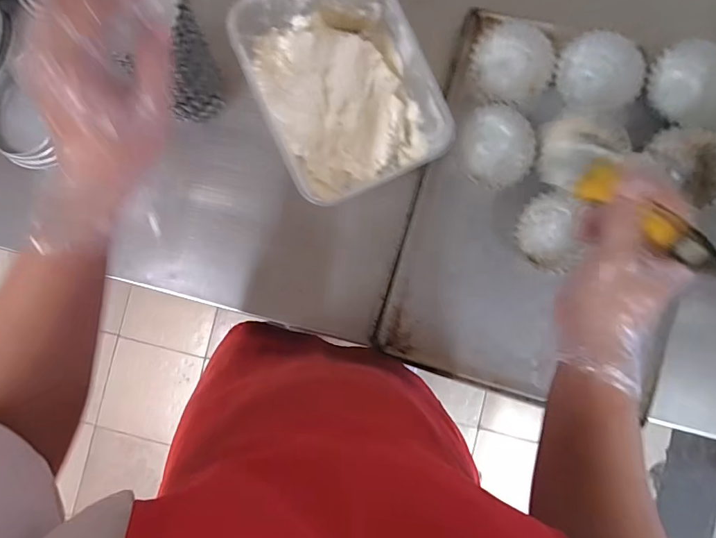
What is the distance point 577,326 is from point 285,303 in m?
0.350

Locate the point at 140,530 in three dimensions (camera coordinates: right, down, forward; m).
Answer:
(-0.105, 0.126, 0.200)

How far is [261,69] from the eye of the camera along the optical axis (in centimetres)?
53.9

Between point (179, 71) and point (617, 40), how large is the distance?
520 mm

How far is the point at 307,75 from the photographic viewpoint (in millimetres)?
551

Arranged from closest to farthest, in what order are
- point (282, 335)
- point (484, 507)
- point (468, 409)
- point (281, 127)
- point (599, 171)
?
1. point (484, 507)
2. point (599, 171)
3. point (281, 127)
4. point (282, 335)
5. point (468, 409)

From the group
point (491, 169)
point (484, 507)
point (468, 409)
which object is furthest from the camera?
point (468, 409)

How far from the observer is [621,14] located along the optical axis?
0.691 m

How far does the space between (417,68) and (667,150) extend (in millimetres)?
329

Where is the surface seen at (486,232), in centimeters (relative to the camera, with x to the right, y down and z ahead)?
(16.1, -4.6, 55.9)

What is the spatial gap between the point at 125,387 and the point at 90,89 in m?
1.394

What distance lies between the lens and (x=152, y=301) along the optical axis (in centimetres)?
141.4

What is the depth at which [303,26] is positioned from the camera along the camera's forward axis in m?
0.565

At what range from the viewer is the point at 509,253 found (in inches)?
21.61

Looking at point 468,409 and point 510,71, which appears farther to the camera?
point 468,409

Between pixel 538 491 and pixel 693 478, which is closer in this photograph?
pixel 538 491

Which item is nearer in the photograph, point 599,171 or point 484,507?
point 484,507

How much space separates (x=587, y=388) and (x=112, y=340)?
145.9cm

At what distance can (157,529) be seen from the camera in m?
0.199

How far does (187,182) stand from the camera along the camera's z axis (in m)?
0.561

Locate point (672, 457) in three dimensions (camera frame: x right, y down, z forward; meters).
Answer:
(1.011, 0.610, 1.453)

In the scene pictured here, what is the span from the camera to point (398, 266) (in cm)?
55.3

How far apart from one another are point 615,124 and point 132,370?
146.8 centimetres
